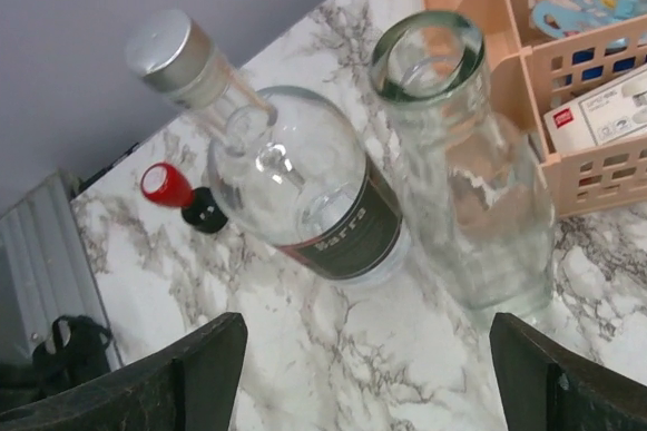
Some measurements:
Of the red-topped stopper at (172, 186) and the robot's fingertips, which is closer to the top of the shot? the red-topped stopper at (172, 186)
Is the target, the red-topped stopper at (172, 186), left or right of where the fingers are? left
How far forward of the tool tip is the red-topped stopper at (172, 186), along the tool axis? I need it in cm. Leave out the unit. 21.8
